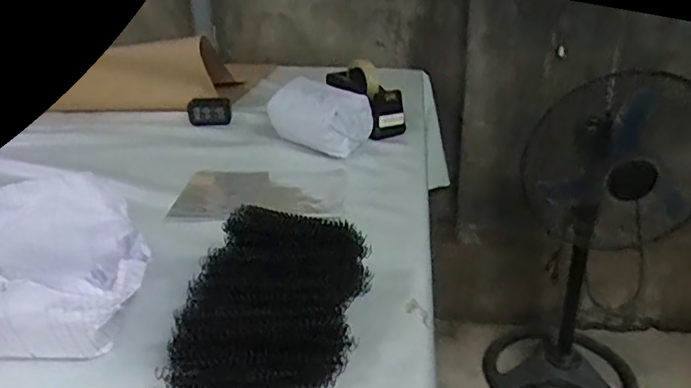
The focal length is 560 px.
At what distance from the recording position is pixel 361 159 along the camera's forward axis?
1044mm

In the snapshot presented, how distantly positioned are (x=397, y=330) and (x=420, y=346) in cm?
3.1

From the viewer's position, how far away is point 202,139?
3.864ft

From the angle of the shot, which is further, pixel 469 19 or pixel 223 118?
pixel 469 19

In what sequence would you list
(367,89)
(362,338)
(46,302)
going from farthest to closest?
(367,89) > (362,338) > (46,302)

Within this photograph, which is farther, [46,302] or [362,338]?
[362,338]

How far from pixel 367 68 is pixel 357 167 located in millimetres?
275

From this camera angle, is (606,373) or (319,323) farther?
(606,373)

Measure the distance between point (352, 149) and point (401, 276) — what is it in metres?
0.421

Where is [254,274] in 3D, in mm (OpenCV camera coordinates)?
(-96, 85, 594)

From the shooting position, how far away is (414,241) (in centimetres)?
76.4

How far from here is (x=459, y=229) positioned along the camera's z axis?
1.889 m

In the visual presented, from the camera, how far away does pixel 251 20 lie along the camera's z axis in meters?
1.795

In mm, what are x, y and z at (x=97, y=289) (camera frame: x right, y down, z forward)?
(-233, 90, 527)

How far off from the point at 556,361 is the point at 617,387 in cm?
17.8

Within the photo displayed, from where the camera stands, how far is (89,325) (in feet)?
1.727

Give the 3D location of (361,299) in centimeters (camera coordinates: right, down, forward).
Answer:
(1.8, 11.9, 62.9)

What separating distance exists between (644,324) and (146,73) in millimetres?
1794

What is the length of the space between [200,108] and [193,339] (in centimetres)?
77.2

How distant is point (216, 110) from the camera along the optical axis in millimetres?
1209

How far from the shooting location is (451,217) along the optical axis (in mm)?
1961

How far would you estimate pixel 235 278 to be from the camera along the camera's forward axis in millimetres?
596

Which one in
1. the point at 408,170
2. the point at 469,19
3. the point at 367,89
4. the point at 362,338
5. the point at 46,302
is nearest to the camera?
the point at 46,302
